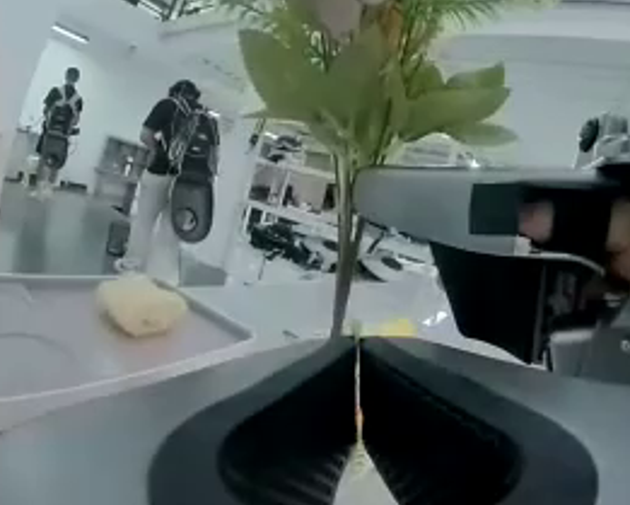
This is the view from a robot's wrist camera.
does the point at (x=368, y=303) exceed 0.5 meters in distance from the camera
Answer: yes
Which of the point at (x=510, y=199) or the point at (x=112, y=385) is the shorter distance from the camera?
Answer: The point at (x=510, y=199), I think.
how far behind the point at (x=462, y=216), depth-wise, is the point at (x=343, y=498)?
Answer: 0.126 meters farther.
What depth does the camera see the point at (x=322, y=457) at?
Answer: It's 0.097 meters away.
